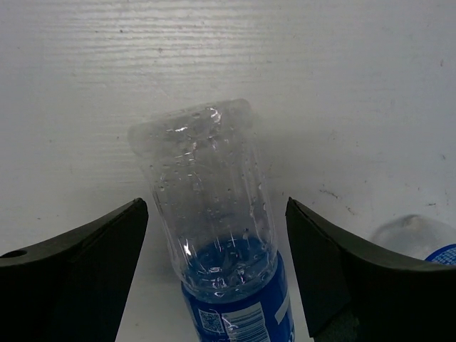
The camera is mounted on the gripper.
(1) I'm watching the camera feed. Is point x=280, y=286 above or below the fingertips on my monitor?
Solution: below
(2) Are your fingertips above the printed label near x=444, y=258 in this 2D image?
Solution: yes
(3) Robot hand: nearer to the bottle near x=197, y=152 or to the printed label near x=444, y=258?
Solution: the bottle
